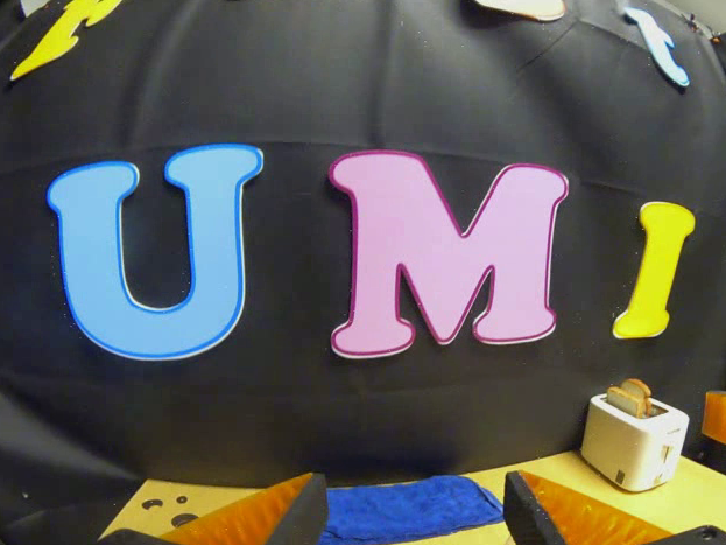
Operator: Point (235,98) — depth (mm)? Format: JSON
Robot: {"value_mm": 461}
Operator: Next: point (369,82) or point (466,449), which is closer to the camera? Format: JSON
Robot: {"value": "point (369,82)"}
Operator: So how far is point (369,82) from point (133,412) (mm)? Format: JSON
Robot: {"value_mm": 694}
